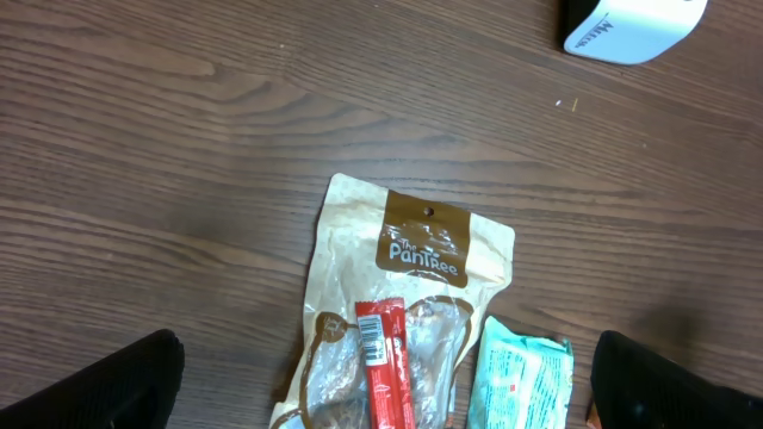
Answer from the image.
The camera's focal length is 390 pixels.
Assuming the axes x right, y down, z forward, what is the location of the teal packet in cm relative to the camera?

(10.4, 12.4, 28.8)

Locate the brown snack pouch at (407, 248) relative to the gripper fingertips. Express the answer as x, y, z in cm on the camera axes x right, y down, z forward.

(1.7, -1.1, 17.7)

